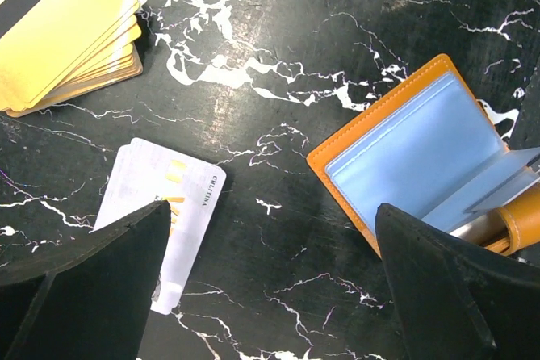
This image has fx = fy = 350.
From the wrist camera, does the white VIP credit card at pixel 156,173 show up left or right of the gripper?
left
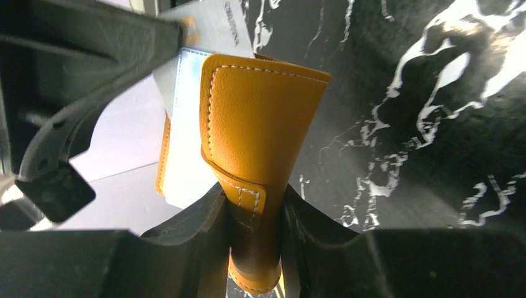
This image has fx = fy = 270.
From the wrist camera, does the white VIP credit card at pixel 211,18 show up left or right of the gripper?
left
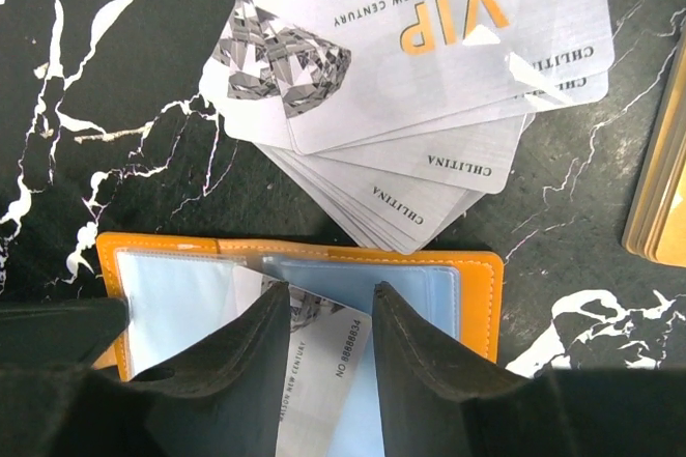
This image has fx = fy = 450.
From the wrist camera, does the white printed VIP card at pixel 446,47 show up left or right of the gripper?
right
